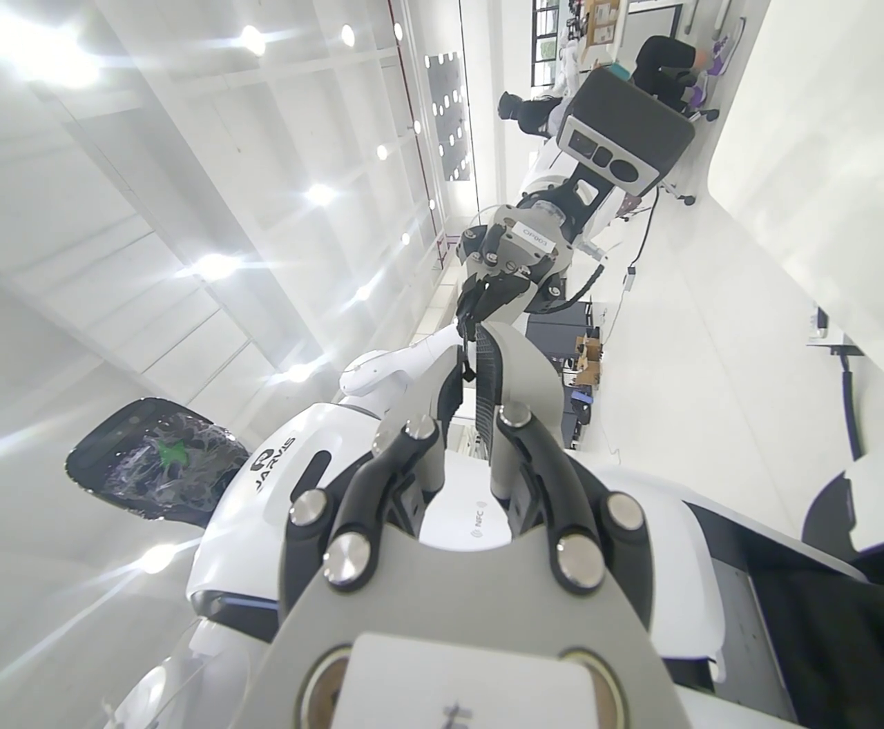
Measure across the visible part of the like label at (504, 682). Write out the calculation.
Actual span ≈ 4.1 cm
Opposite edges: (343, 682), (594, 682)
Span in the image = 594 - 343 = 251 px
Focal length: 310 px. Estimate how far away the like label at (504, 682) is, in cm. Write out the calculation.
Distance = focal length * actual span / span in the image = 310 * 4.1 / 251 = 5.1 cm
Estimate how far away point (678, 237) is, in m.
2.456
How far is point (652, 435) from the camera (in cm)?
238.2
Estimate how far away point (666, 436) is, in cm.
213.6
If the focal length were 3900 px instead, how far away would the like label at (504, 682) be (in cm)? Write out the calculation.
Distance = focal length * actual span / span in the image = 3900 * 4.1 / 251 = 63.7 cm
